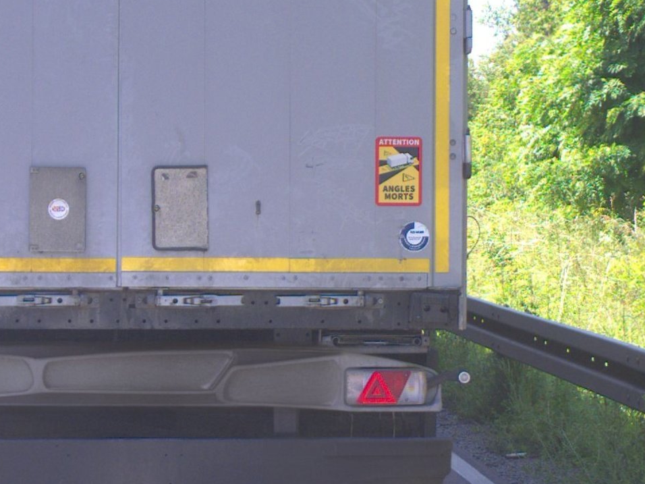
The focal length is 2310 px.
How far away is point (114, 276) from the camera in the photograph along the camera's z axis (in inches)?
328

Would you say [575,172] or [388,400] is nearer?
[388,400]

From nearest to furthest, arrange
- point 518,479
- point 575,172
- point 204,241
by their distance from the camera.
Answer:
point 204,241 < point 518,479 < point 575,172

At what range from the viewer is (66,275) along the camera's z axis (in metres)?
8.31

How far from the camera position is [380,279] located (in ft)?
27.3

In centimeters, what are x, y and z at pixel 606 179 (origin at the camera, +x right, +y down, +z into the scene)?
(356, -78, 2931)

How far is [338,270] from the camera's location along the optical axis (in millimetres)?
8342

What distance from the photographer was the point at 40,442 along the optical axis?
30.8ft

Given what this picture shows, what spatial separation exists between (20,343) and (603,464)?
11.6 feet

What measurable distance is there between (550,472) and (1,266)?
532 cm

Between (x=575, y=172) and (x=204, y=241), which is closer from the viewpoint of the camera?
(x=204, y=241)

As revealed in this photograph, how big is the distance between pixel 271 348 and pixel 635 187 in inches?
749

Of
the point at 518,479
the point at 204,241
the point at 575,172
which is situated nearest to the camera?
the point at 204,241

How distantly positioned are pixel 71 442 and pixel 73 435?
3 centimetres

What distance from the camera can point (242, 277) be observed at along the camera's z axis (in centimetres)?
831

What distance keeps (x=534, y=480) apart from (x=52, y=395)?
4567 millimetres

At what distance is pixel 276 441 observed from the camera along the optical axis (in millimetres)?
9509

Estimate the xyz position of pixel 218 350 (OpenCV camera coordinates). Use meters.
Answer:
(-0.53, 0.55, 11.84)

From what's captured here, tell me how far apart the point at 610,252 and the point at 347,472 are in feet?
54.9

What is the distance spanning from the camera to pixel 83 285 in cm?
834

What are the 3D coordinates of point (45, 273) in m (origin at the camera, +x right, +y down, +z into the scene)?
(-0.99, 0.11, 8.25)

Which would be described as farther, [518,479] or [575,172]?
[575,172]

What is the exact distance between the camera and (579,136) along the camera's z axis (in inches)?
1347
